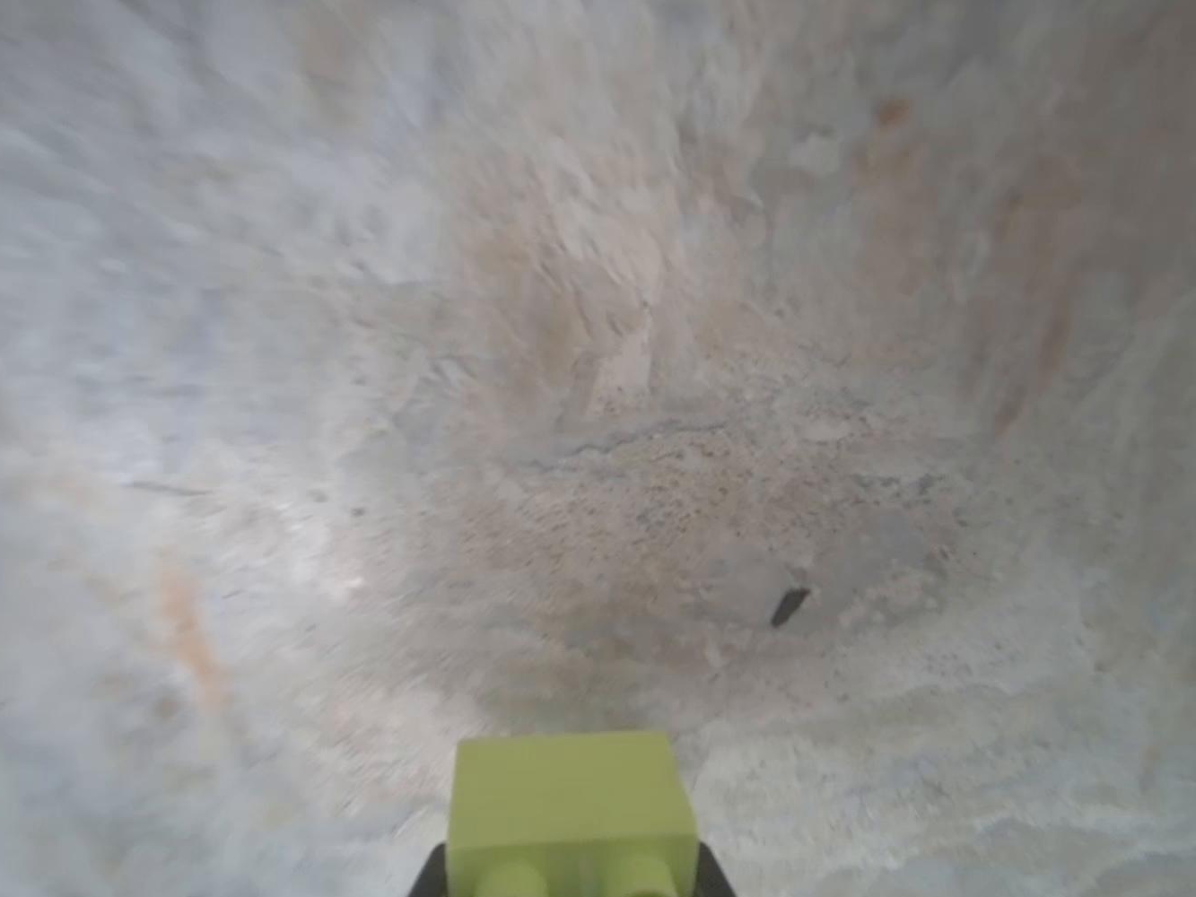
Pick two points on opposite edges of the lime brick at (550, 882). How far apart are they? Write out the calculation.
Real size ≈ 3.1 cm
Edge pixels: (449, 882), (694, 882)
Size in pixels = 694 − 449 = 245 px
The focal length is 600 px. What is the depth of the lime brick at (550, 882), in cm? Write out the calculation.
Distance = focal length × real size / size in pixels = 600 × 3.1 / 245 = 7.6 cm
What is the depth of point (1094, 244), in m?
0.107
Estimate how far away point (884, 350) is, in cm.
11.0
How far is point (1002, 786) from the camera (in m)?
0.146
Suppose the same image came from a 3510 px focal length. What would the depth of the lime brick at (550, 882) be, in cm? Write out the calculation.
Distance = focal length × real size / size in pixels = 3510 × 3.1 / 245 = 44.4 cm
